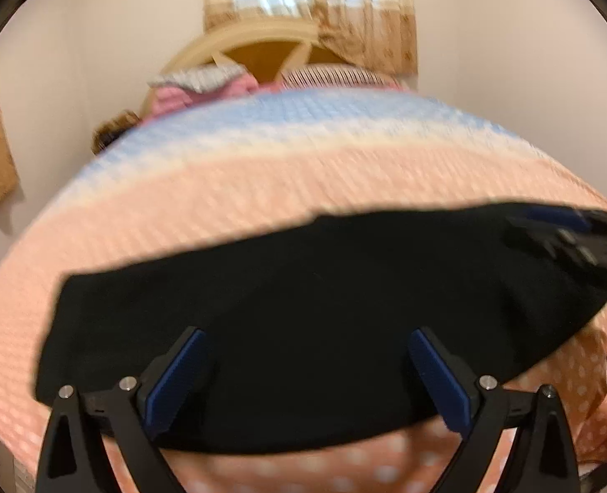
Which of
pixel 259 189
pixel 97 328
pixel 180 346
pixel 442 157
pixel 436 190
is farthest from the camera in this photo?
pixel 442 157

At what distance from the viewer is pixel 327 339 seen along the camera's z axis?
0.13 meters

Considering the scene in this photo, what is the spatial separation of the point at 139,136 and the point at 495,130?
3.982 ft

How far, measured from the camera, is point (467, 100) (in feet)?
4.85

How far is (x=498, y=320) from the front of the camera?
122 millimetres

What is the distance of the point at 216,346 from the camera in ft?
0.44

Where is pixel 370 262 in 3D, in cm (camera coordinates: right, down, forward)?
(4.6, 1.1, 17.1)

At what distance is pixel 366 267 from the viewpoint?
168 millimetres

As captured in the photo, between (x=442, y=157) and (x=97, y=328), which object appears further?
(x=442, y=157)

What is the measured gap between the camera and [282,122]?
54.4cm

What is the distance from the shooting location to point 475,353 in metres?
0.11

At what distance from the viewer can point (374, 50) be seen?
1319 millimetres

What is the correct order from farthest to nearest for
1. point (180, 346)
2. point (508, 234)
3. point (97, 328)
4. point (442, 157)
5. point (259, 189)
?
1. point (442, 157)
2. point (259, 189)
3. point (508, 234)
4. point (97, 328)
5. point (180, 346)

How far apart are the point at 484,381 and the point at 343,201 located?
0.21m

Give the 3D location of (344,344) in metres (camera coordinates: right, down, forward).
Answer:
(0.022, 0.054, 0.131)

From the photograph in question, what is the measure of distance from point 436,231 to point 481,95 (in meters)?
2.00

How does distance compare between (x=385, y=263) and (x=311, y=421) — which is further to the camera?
(x=385, y=263)

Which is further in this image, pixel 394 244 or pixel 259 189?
pixel 259 189

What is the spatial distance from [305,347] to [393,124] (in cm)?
53.4

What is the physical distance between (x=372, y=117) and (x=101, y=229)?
60.4 cm

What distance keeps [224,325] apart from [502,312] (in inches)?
7.09

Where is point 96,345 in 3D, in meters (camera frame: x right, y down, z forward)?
(-0.151, 0.069, 0.129)

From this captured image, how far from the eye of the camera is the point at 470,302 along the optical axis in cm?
13.6
